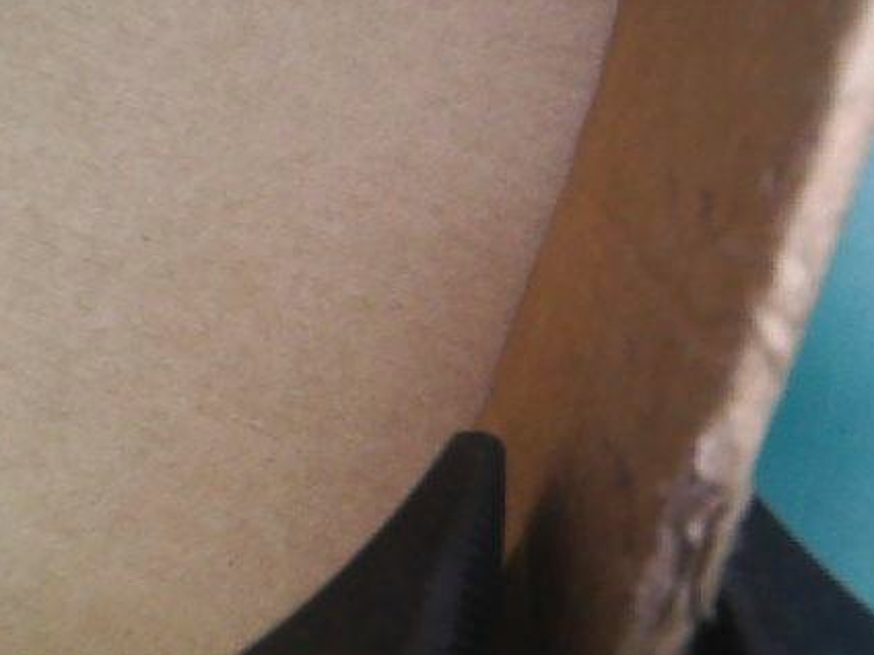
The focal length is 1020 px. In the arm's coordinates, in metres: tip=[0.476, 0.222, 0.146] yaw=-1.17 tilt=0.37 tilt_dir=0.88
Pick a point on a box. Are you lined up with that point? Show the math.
Box: pixel (374, 124)
Spot straight below the gripper: (581, 508)
Offset right in the image ≈ -0.047 m
Offset up in the image ≈ 0.049 m
Image right, in the arm's axes = (cos(yaw), sin(yaw)) = (cos(-1.17), sin(-1.17)) = (0.390, -0.921)
Image up, in the arm's axes = (-sin(yaw), cos(yaw)) = (0.921, 0.390)
Move = offset right * image right + offset up * image up = -0.047 * (0.390, -0.921) + 0.049 * (0.921, 0.390) = (0.027, 0.062) m
Goal = tip + move = (0.476, 0.222) + (0.027, 0.062) = (0.503, 0.284) m
Distance to move = sqrt(0.027^2 + 0.062^2) = 0.068 m
Lined up (within 0.02 m)? 0.068 >= 0.02, so no
